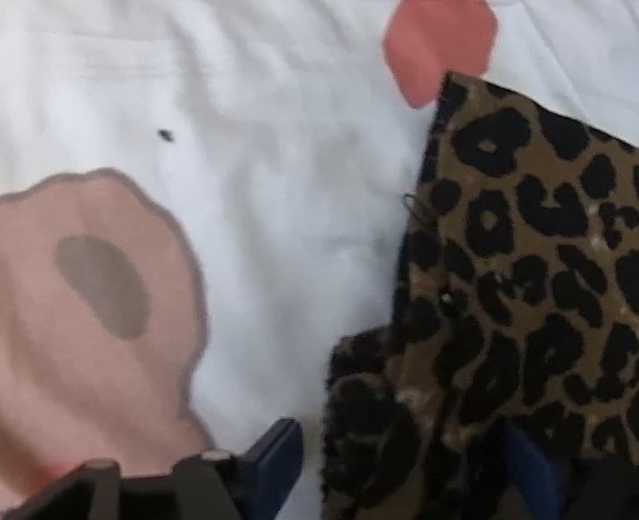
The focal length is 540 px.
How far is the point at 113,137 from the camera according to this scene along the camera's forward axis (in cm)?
15.1

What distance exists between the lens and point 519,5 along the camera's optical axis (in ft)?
0.687

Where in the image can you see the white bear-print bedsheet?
(134, 35)

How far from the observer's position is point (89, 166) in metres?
0.147

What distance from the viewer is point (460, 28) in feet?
0.660

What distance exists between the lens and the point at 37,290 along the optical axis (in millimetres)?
134

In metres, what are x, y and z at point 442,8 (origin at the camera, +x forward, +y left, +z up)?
(0.201, -0.047, 0.106)

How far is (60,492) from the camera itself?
0.273 ft

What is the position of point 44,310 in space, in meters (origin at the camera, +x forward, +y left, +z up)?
(0.134, 0.077, -0.013)

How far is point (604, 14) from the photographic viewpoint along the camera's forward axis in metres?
0.225

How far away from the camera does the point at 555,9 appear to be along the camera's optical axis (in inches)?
8.51

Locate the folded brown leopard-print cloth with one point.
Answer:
(580, 287)
